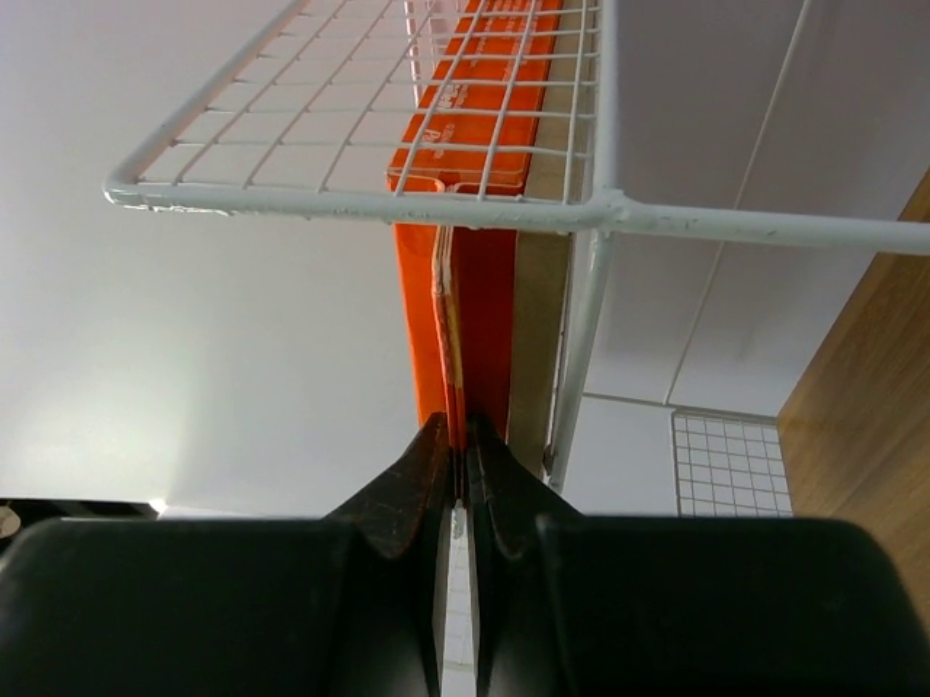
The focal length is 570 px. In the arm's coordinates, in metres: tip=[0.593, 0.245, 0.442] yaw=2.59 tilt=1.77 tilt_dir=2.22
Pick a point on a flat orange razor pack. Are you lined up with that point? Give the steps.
Flat orange razor pack: at (493, 320)
Spot straight below the gripper: right of the image
Offset right in the image ~ -0.024 m
Offset up in the image ~ -0.042 m
Image right, in the arm's axes = (cos(yaw), sin(yaw)) = (cos(2.59), sin(2.59)) = (-0.852, 0.524)
Image up, in the arm's axes = (-sin(yaw), cos(yaw)) = (-0.524, -0.852)
Move = offset right * image right + offset up * image up = -0.024 * (-0.852, 0.524) + (-0.042) * (-0.524, -0.852) = (0.042, 0.023) m
Target = tip + move = (0.593, 0.245) + (0.042, 0.023) = (0.635, 0.268) m
Length of the move = sqrt(0.042**2 + 0.023**2) = 0.048 m
Lined up (within 0.02 m)? 0.048 >= 0.02, so no
